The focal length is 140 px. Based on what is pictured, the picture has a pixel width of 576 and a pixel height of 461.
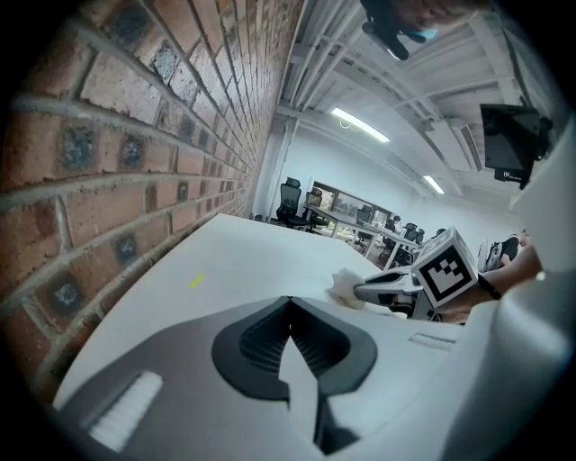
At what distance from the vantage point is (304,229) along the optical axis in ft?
9.750

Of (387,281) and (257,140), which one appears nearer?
(387,281)

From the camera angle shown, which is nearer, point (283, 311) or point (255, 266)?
point (283, 311)

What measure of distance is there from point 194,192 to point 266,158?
3.262 meters

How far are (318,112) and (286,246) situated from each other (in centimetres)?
329.4

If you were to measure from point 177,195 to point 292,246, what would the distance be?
329 millimetres

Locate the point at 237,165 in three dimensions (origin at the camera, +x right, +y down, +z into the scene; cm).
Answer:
(-26.1, -34.5, 66.3)

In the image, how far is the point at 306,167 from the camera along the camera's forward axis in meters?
3.228

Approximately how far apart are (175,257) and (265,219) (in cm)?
322.9

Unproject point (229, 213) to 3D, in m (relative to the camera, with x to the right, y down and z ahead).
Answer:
(-0.338, -0.094, 0.767)

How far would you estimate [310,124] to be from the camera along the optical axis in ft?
8.152

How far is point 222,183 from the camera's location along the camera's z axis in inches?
19.85

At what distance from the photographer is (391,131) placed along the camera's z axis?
2.042m

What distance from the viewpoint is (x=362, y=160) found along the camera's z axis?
129.13 inches

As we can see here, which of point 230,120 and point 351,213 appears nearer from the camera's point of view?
point 230,120

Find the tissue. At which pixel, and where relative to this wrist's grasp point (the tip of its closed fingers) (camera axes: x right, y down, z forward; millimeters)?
(346, 286), offset (110, 57, 128)

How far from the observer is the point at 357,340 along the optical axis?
0.154ft

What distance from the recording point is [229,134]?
401mm
